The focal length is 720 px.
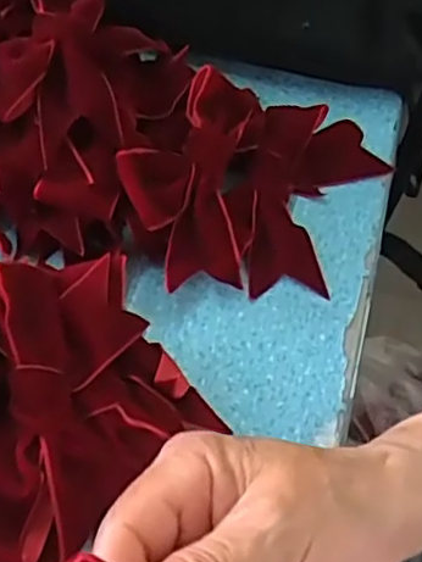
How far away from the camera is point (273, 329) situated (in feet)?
1.184

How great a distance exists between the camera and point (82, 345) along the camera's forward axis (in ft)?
1.047

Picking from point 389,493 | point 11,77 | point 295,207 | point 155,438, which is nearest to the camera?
point 389,493

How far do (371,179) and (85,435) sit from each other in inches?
8.87

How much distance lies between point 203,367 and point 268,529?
0.124 m

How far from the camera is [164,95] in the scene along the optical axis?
0.395 m

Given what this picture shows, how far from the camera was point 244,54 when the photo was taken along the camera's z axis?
1.510 ft

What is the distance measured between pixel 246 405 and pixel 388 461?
8.1cm

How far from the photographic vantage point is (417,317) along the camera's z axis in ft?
3.329

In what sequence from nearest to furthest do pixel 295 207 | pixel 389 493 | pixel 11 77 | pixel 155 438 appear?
pixel 389 493
pixel 155 438
pixel 11 77
pixel 295 207

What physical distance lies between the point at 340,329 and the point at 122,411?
0.120 meters

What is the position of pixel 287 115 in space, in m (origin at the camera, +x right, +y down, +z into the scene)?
(0.045, -0.098, 0.418)

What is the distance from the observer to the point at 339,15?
42.3 cm

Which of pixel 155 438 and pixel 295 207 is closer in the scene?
pixel 155 438

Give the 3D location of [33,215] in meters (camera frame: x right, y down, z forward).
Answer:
(-0.089, -0.033, 0.357)

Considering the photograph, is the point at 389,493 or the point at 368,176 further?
the point at 368,176

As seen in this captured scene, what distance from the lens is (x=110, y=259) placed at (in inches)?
12.94

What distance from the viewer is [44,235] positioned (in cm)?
36.0

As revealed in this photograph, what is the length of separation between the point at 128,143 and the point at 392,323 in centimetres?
74.1

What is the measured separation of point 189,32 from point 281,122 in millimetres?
100

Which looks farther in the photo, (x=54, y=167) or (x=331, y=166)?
(x=331, y=166)

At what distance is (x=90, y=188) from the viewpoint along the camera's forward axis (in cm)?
34.0

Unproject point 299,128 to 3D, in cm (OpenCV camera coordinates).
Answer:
(5.1, -8.8, 40.9)
